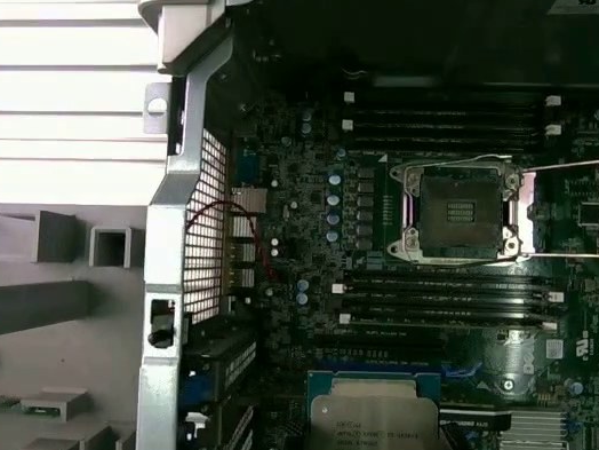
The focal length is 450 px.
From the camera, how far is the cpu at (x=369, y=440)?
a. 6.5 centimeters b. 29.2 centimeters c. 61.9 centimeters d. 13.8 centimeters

d

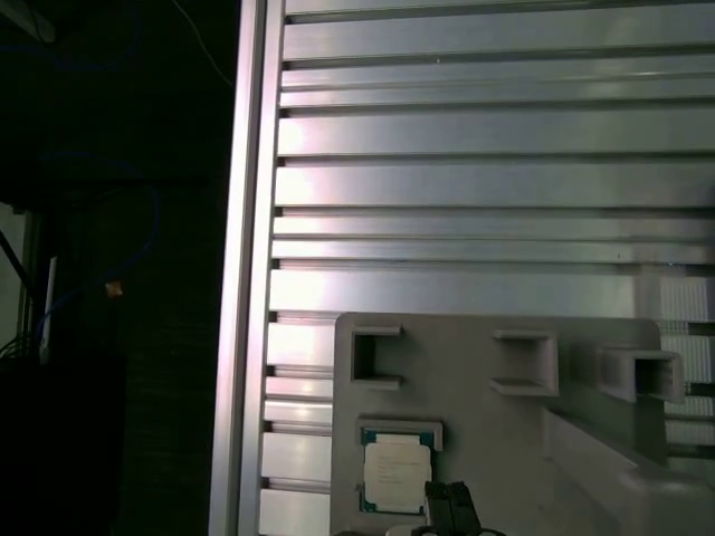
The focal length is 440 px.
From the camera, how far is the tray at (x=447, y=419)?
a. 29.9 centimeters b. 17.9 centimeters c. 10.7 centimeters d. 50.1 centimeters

a

